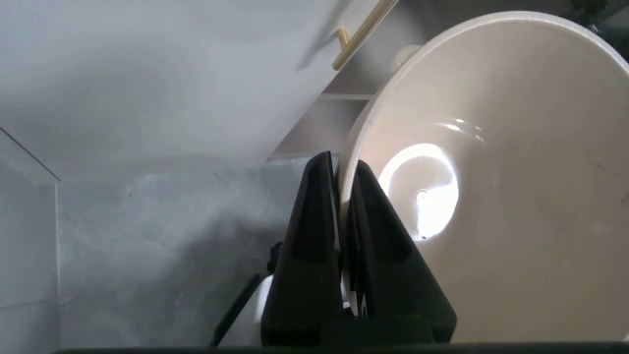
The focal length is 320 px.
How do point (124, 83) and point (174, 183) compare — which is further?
point (174, 183)

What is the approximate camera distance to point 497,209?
16.8cm

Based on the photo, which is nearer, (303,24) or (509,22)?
(509,22)

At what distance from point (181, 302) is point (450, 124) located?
72.6 centimetres

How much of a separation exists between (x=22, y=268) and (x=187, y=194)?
32.2 centimetres

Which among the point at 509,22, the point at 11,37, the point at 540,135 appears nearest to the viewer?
the point at 509,22

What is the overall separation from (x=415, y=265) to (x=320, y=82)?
39.4cm

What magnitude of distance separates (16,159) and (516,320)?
2.046 ft

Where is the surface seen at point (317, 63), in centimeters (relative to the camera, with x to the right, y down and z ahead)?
(0.5, -14.2, 38.9)

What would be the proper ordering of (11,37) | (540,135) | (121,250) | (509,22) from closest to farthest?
1. (509,22)
2. (540,135)
3. (11,37)
4. (121,250)

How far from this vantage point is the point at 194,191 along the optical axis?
2.468 ft

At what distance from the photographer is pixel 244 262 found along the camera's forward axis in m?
0.784

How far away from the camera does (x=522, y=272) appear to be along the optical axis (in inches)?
6.13

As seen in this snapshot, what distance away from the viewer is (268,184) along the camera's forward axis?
84.0cm

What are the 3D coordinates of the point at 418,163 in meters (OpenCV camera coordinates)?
(0.053, -0.008, 0.163)

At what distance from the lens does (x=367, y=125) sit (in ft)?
0.322

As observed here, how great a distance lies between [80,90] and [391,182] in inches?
13.49

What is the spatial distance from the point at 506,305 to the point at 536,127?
0.285 feet

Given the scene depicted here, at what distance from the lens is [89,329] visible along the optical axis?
2.046ft

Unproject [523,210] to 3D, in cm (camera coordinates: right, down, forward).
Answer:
(10.9, 1.6, 16.4)

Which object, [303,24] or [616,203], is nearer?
[616,203]

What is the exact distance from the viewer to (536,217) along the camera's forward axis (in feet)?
0.528

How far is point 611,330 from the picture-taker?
129 millimetres
